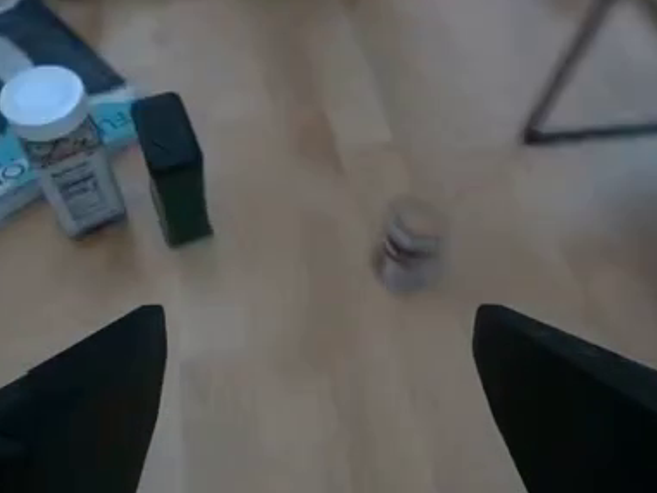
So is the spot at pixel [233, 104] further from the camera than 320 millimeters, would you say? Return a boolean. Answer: true
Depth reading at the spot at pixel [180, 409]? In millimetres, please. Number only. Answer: 312
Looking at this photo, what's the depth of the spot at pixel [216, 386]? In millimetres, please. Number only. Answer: 320
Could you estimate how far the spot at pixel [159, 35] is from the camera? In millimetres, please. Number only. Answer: 467
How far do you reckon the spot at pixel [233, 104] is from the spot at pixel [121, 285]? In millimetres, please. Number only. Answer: 173
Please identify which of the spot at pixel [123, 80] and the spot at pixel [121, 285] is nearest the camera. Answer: spot at pixel [121, 285]
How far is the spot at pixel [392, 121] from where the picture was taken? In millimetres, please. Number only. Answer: 439
